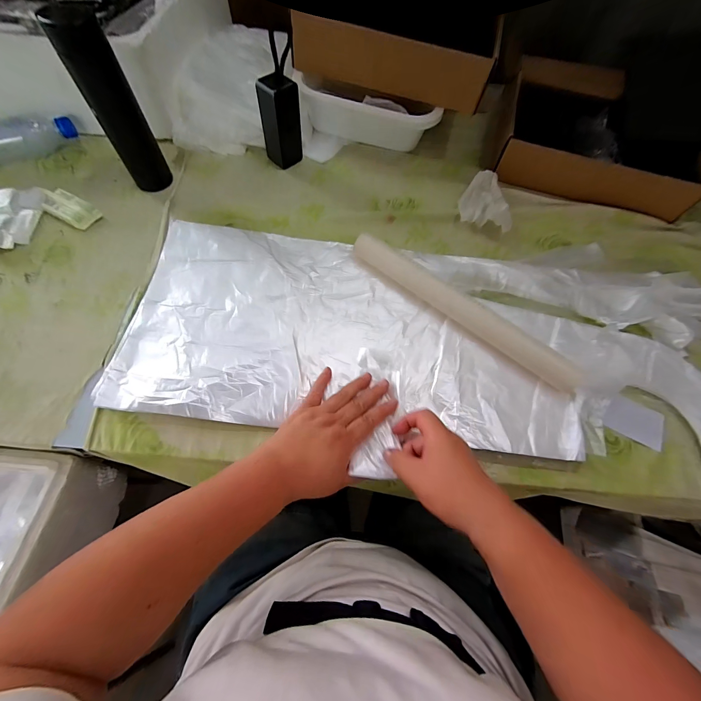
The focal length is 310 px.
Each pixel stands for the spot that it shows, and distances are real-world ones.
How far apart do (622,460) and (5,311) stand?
2.863ft

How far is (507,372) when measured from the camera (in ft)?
1.405

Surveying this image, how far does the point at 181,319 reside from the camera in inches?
17.22

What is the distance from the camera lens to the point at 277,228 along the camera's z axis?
534 millimetres

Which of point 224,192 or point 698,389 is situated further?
point 224,192

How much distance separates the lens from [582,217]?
0.589m

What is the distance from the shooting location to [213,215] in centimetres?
54.8

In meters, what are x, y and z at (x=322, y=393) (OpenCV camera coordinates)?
(-0.036, 0.055, 0.397)

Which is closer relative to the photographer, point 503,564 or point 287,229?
point 503,564

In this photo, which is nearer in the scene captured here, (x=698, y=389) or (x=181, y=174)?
(x=698, y=389)

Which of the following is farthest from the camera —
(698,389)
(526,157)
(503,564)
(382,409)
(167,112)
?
(526,157)

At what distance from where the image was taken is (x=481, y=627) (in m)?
0.353

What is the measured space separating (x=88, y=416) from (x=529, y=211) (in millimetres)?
777

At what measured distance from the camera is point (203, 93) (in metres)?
0.568

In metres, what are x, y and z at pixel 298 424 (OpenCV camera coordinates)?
(-0.060, 0.085, 0.356)

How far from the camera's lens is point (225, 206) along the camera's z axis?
0.559m

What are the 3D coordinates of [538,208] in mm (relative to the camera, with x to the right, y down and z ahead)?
(362, -274, 595)

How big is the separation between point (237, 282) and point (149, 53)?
0.407m

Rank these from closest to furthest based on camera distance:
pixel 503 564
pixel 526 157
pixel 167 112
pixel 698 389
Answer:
pixel 503 564 → pixel 698 389 → pixel 167 112 → pixel 526 157

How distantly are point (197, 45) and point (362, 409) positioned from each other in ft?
2.650

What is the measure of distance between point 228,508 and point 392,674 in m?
0.174

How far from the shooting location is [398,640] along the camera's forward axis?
25.0cm

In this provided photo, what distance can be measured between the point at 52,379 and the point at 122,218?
0.290 metres
